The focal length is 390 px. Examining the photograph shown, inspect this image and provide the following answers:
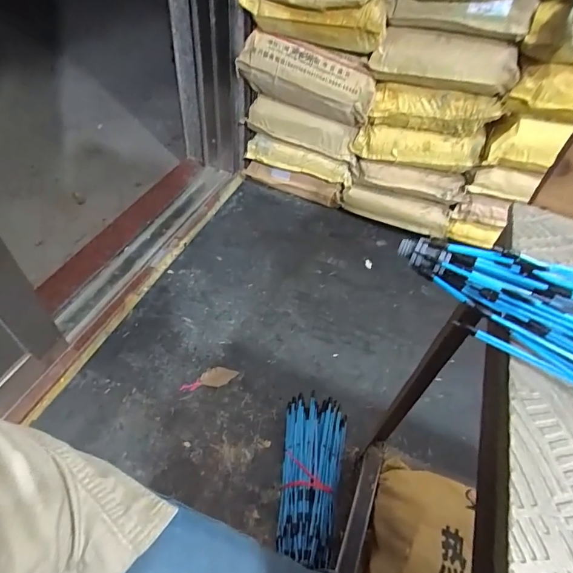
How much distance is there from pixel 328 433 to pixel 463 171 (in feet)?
3.110

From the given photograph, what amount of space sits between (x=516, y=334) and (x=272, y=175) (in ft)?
4.473

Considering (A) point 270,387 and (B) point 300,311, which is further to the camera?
(B) point 300,311

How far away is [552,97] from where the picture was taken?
1.079 m

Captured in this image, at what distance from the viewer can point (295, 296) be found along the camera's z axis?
4.133 ft

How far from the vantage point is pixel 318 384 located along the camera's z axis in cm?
103.8

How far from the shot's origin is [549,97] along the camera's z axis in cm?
107.9

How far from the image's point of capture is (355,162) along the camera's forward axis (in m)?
1.383

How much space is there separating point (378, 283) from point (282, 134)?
2.084ft

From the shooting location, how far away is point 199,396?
3.352ft

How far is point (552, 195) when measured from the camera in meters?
0.388

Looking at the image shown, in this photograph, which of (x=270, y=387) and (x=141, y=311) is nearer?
(x=270, y=387)

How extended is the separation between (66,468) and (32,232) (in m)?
1.389

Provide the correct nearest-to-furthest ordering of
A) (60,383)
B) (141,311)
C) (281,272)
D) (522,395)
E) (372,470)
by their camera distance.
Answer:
(522,395)
(372,470)
(60,383)
(141,311)
(281,272)

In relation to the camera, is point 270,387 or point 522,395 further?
point 270,387

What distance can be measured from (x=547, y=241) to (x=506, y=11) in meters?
1.014

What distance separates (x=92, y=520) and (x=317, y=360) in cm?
79.3

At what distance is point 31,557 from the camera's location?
278mm

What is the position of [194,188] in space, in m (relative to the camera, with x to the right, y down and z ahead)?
(-0.359, -0.383, 1.507)

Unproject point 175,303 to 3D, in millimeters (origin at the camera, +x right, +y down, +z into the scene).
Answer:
(-348, 52, 1221)

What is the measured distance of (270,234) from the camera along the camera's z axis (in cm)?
144.0

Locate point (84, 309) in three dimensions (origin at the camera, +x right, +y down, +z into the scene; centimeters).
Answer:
(-58.1, 6.7, 111.4)

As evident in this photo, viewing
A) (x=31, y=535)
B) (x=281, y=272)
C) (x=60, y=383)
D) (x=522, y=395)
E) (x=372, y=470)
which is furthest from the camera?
(x=281, y=272)
